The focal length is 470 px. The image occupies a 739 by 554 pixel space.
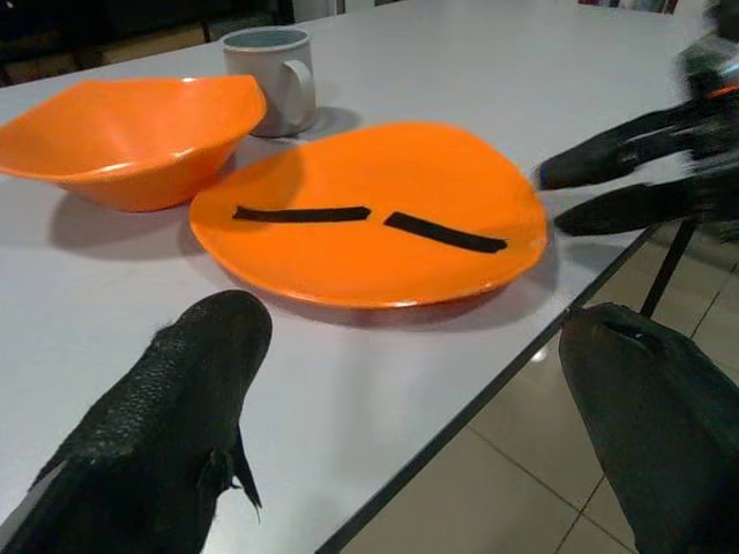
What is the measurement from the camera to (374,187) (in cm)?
33.5

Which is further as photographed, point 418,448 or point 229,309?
point 418,448

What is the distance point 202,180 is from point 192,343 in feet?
0.89

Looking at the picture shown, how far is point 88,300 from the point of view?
10.16 inches

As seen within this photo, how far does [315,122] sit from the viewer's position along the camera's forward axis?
17.32 inches

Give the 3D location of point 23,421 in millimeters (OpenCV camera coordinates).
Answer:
(-150, 62, 199)

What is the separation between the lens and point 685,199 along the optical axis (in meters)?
0.23

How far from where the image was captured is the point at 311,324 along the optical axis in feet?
0.78

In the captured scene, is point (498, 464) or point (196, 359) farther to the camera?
point (498, 464)

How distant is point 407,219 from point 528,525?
29.25 inches

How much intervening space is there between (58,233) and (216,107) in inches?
6.05

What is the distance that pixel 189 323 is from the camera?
0.08 m

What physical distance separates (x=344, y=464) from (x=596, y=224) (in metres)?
0.18

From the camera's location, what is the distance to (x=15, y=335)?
0.785 feet

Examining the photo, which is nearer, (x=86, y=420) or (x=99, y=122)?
(x=86, y=420)

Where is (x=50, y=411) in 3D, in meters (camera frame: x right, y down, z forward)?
(-0.142, 0.058, 0.203)

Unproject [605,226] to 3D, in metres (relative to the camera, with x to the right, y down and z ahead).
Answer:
(0.125, -0.028, 0.253)

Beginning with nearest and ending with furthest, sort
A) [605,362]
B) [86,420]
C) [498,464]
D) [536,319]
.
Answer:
[86,420] → [605,362] → [536,319] → [498,464]

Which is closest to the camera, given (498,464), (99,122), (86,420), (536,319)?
(86,420)

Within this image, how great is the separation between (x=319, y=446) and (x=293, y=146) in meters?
0.28

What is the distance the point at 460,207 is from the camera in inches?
12.11

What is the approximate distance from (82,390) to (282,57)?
0.29m

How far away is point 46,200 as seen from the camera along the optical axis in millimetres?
344
